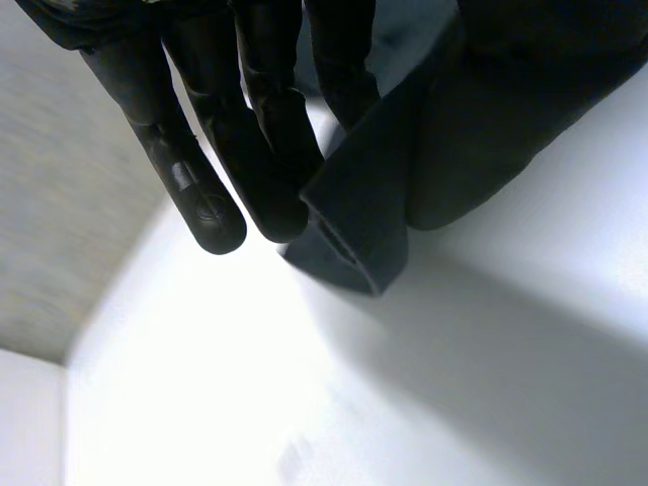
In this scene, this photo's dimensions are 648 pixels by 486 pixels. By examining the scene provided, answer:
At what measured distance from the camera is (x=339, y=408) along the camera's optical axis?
9.29 inches

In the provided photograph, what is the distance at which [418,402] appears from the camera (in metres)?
0.207

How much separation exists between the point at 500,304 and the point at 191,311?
326 mm

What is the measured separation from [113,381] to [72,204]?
1.012 ft

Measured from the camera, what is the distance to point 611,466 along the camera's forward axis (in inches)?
5.95

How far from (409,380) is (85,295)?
649mm

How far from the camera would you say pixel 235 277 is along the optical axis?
15.55 inches

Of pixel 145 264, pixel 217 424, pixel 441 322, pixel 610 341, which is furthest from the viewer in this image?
pixel 145 264

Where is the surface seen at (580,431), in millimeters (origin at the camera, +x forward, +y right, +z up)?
(161, 105, -76)

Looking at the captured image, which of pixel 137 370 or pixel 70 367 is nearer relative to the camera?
pixel 137 370

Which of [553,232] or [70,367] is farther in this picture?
[70,367]

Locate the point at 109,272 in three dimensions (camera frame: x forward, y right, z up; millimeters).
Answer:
(689, -375, -46)

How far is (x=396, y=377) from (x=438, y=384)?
2.5 centimetres

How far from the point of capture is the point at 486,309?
0.683 ft

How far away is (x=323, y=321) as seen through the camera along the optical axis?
0.279 m

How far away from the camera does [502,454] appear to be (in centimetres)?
17.3

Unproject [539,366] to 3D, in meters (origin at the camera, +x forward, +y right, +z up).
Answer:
(0.181, 0.098, -0.055)

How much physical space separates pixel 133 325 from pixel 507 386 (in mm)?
489

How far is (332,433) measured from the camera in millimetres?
231

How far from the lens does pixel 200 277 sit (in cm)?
45.0

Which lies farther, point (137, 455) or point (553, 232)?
point (137, 455)

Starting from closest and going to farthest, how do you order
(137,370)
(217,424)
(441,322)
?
(441,322), (217,424), (137,370)

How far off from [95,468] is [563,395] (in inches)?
18.04
